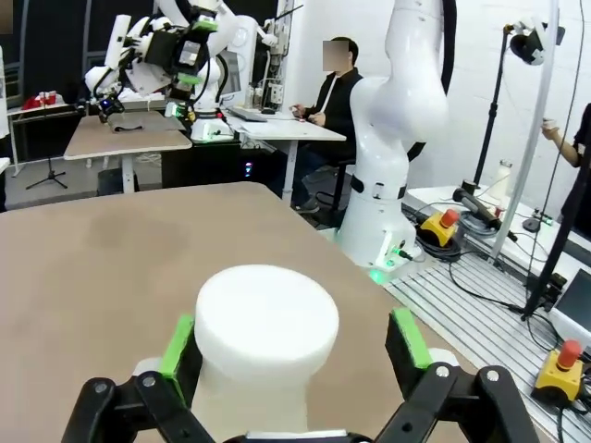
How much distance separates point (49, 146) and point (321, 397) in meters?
4.375

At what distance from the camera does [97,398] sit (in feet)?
0.264

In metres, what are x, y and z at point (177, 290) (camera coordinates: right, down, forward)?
(-0.139, 0.081, 0.371)

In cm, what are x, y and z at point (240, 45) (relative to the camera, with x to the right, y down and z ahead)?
(-62.1, -201.4, 344.3)

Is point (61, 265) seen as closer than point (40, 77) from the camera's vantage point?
Yes

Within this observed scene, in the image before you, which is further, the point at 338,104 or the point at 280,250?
the point at 338,104

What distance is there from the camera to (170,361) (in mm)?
103

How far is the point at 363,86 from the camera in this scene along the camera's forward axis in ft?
2.032

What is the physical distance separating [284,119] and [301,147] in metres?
0.244

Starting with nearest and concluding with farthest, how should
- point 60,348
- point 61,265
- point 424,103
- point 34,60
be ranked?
point 60,348
point 61,265
point 424,103
point 34,60

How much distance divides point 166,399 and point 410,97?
0.555 metres

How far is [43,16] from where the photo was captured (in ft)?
8.004

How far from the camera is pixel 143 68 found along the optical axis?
42.8 cm

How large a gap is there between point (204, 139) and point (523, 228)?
4.657 feet

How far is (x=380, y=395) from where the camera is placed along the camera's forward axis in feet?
0.874

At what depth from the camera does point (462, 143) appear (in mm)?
2386

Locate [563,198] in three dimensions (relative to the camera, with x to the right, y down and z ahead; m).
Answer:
(1.762, -0.162, 1.693)

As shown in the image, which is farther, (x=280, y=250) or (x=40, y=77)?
(x=40, y=77)

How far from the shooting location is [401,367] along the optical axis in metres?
0.116

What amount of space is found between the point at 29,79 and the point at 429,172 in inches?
172.24

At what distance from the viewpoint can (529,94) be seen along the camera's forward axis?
1.804 metres

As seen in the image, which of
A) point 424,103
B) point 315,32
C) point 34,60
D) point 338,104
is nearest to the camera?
point 424,103

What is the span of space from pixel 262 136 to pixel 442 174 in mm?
1707
